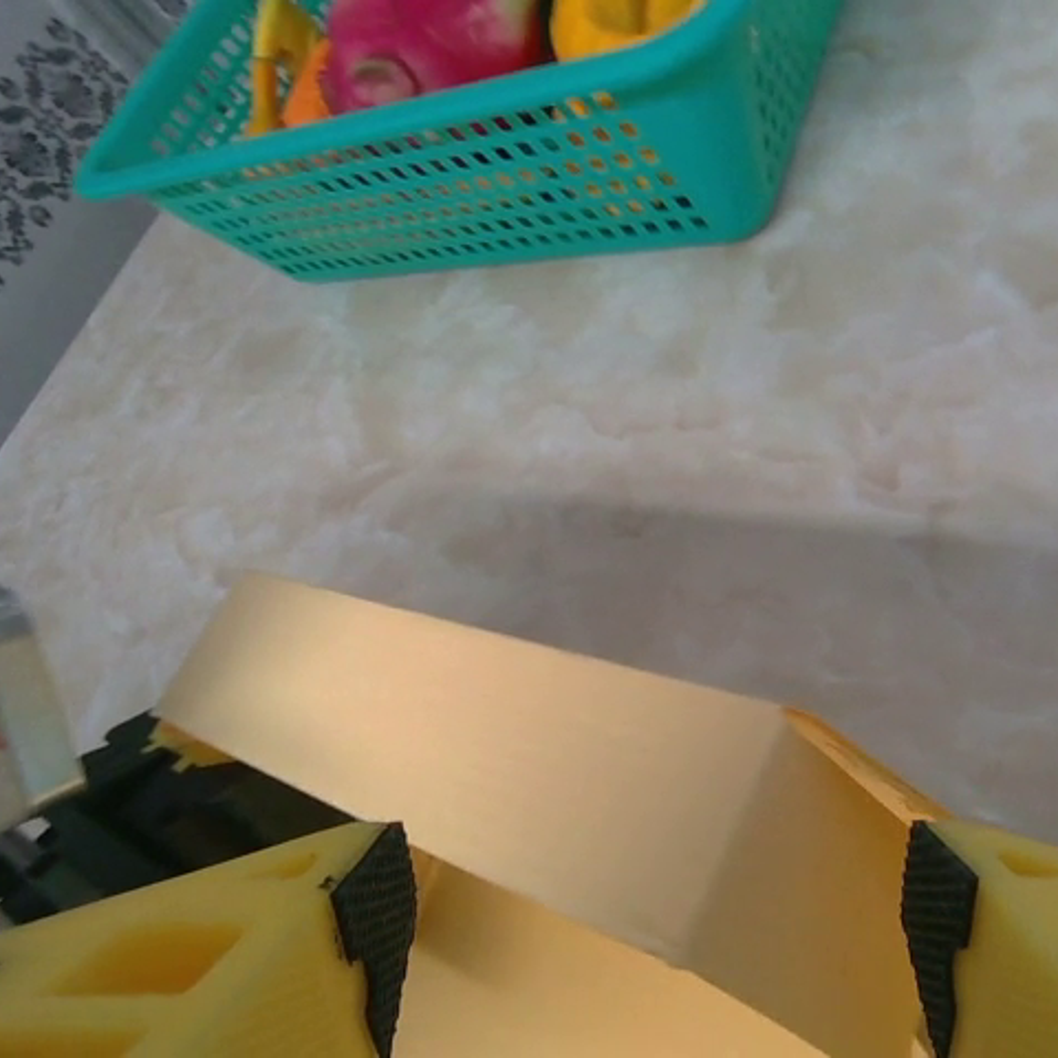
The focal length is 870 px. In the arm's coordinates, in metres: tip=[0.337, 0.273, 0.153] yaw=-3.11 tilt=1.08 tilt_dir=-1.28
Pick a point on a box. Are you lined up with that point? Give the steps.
Box: at (525, 761)
Spot straight below the gripper: (748, 905)
Error right in the picture ≈ -0.034 m
Error up in the picture ≈ 0.024 m
Picture right, in the arm's axes = (cos(yaw), sin(yaw)) = (cos(-3.11), sin(-3.11)) = (-1.000, -0.032)
Picture up, in the arm's axes = (-sin(yaw), cos(yaw)) = (0.032, -1.000)
Move = error right * picture right + error up * picture up = -0.034 * (-1.000, -0.032) + 0.024 * (0.032, -1.000) = (0.035, -0.023) m
Target = tip + move = (0.337, 0.273) + (0.035, -0.023) = (0.372, 0.250) m
Distance to move = sqrt(0.035^2 + (-0.023)^2) = 0.042 m
Lined up (within 0.02 m)? 0.042 >= 0.02, so no
